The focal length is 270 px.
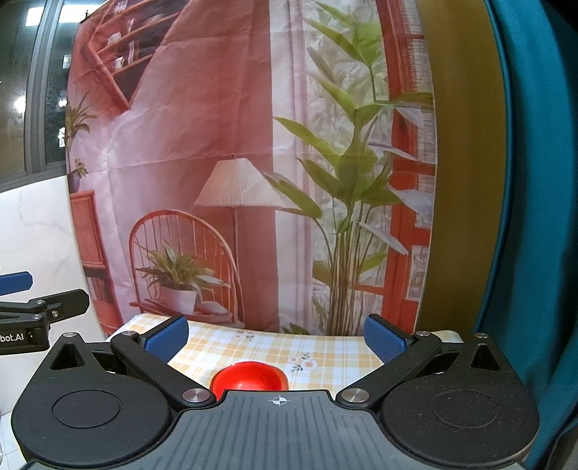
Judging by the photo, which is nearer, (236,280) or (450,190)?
(450,190)

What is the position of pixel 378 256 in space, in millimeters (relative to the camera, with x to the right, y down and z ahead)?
(250, 8, 648)

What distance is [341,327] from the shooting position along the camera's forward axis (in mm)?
738

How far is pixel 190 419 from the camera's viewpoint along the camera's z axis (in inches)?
1.91

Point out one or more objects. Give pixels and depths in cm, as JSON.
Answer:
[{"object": "checked counter", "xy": [325, 354], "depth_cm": 60.6}]

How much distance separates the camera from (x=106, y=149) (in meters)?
0.733

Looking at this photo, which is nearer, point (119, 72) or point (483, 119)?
point (483, 119)

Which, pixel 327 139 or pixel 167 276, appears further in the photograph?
pixel 167 276

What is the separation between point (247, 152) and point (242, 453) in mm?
669

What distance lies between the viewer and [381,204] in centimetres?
60.5

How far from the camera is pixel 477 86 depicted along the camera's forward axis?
467mm

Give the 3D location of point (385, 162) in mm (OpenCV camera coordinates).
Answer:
(249, -211, 570)

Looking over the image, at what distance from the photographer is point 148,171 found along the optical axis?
72.3 centimetres

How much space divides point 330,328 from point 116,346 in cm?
73.4

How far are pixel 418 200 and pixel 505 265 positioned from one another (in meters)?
0.275

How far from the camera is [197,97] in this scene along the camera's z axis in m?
0.617

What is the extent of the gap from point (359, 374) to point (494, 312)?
1.224 ft

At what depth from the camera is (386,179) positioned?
1.911 ft
